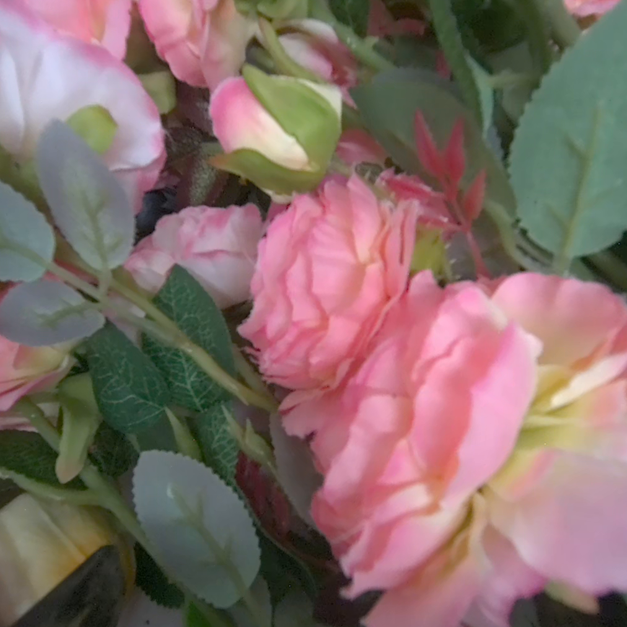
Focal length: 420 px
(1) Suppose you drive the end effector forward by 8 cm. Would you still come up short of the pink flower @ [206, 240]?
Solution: no
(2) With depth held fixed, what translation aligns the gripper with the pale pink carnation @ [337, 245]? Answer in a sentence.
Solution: The sideways and vertical offset from the gripper's axis to the pale pink carnation @ [337, 245] is 0.2 cm right and 6.3 cm up.
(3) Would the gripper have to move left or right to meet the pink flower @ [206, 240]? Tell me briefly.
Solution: The pink flower @ [206, 240] is positioned to the gripper's left.
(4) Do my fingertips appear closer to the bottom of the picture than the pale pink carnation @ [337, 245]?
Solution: Yes.
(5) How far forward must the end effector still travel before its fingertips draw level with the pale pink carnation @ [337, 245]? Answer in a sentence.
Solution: Along the gripper's pointing direction, the pale pink carnation @ [337, 245] lies ahead of the fingertips by 2.6 cm.
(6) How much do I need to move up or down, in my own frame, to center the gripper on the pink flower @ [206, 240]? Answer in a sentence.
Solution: Looking through the wrist camera, the vertical separation between the gripper's forward line and the pink flower @ [206, 240] is 5.6 cm up.
